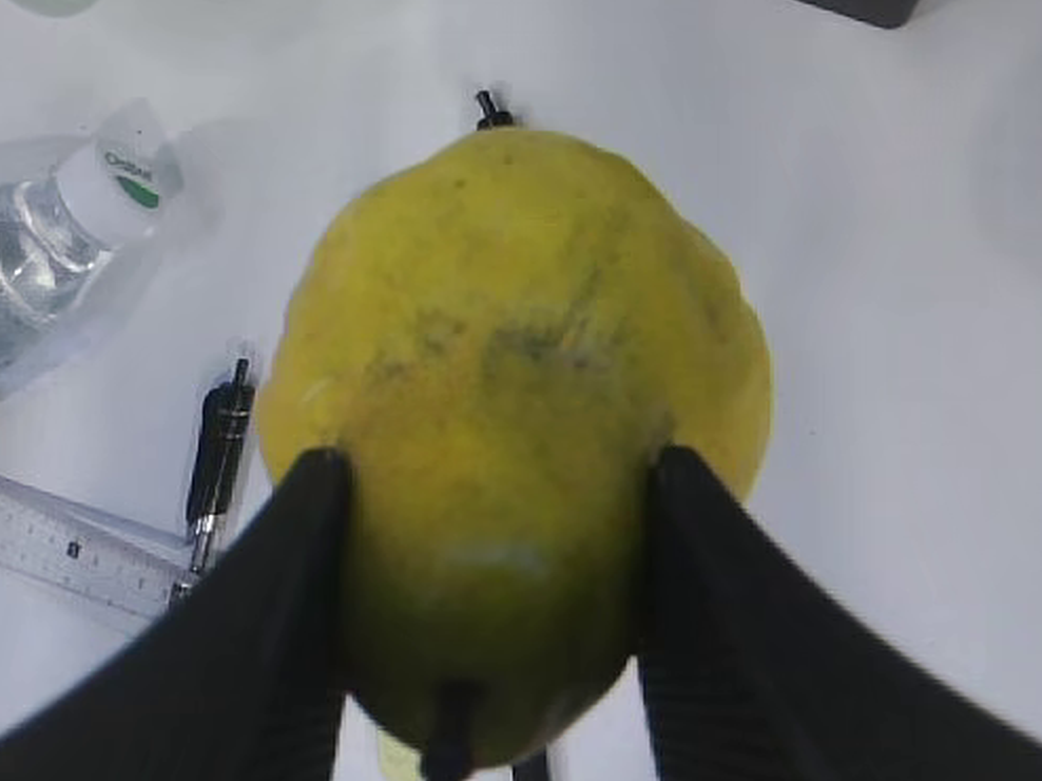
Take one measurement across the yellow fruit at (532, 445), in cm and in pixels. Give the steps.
Real size ≈ 6.5 cm
Endpoints: (424, 164), (620, 672)
Size in the image = √((620 − 424)² + (672 − 164)²) = 544 px
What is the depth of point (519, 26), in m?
0.336
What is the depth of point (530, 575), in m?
0.098
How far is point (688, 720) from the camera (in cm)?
9.2
